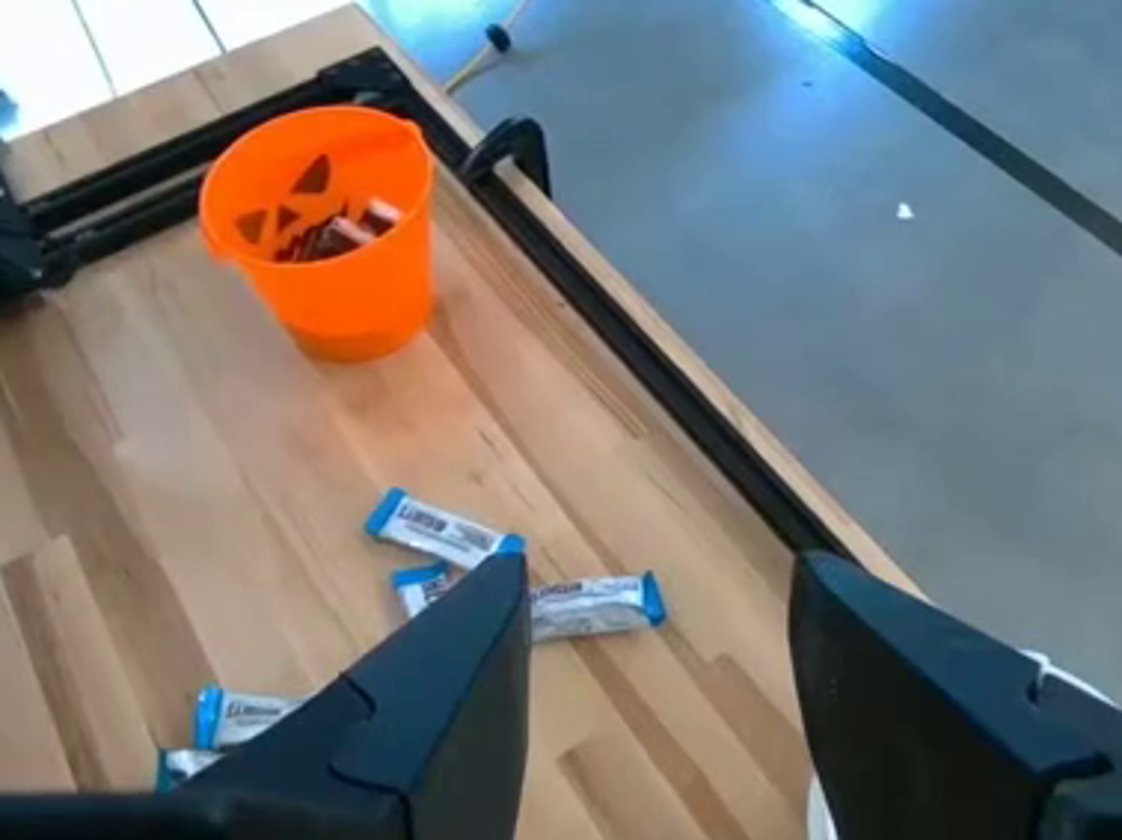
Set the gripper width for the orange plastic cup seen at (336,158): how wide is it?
6in
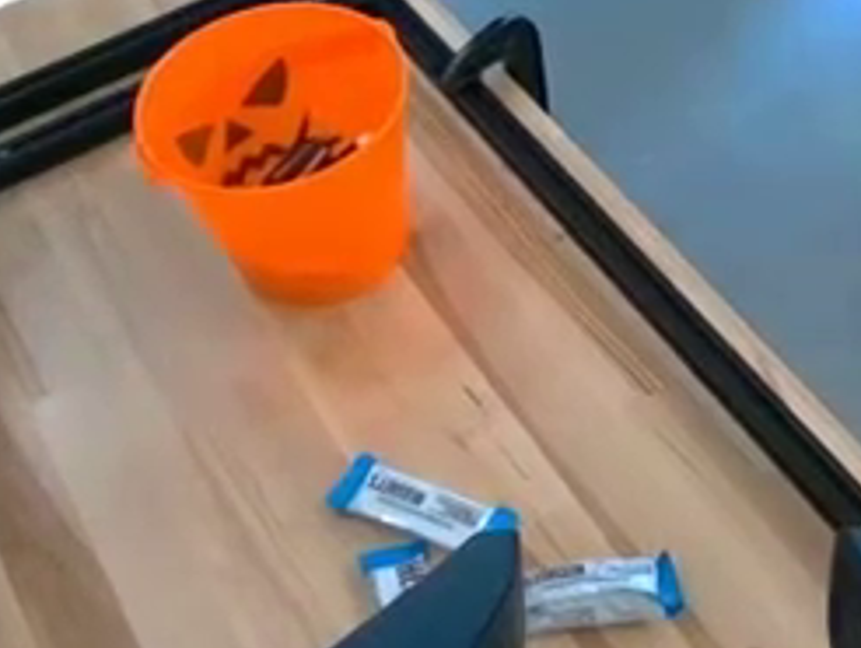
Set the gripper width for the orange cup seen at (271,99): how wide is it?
5in
